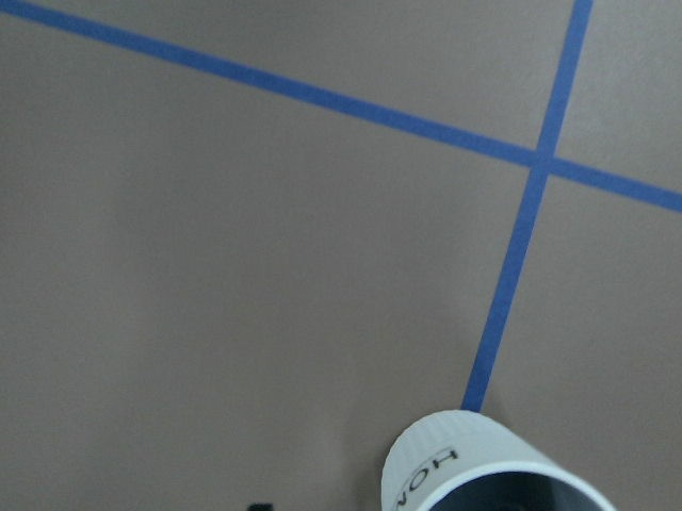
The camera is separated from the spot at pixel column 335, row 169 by 0.264 m.
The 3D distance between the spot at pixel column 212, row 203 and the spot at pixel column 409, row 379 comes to 0.139 m.
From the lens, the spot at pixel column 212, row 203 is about 0.264 m away.
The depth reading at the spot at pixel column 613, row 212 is 0.259 m.
